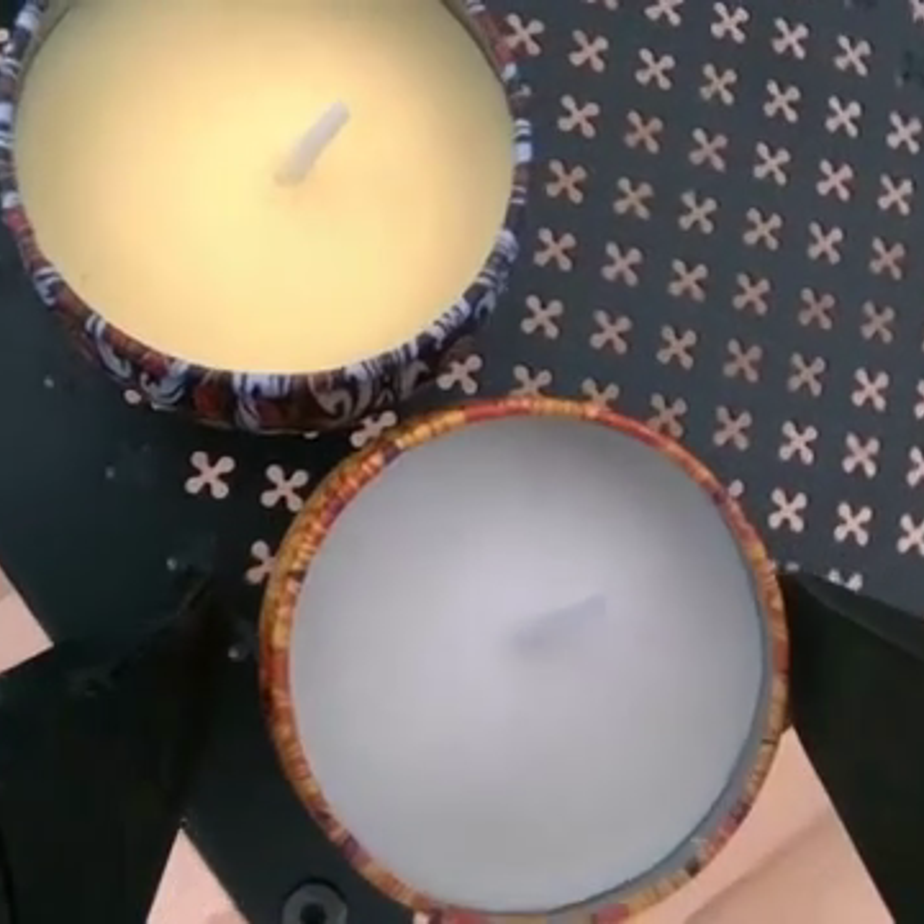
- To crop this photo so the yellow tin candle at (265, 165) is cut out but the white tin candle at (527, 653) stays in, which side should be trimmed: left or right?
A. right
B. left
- B
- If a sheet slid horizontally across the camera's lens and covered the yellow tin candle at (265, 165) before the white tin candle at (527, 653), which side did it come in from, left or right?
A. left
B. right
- A
